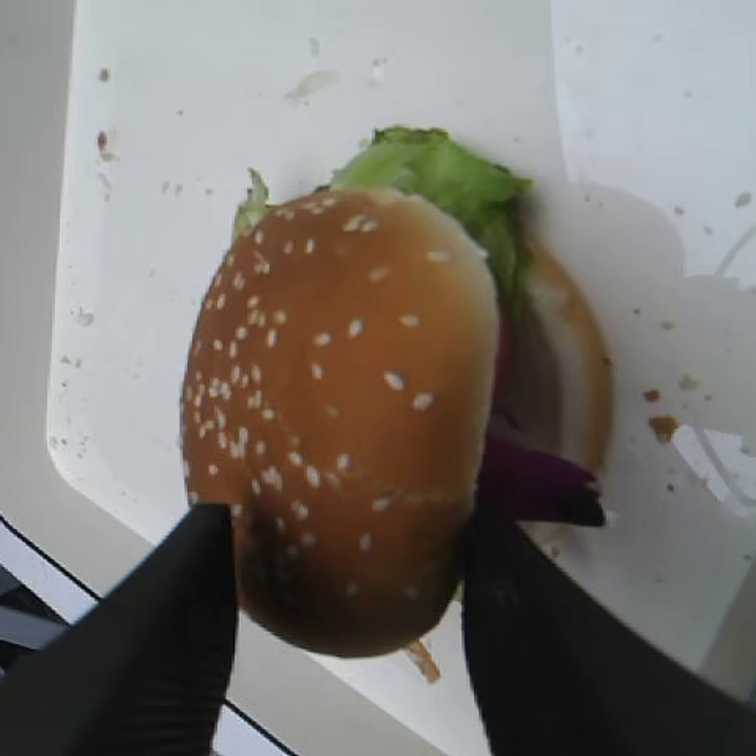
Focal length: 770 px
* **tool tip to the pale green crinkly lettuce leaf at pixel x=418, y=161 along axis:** 7.4 cm
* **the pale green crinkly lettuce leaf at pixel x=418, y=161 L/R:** Right
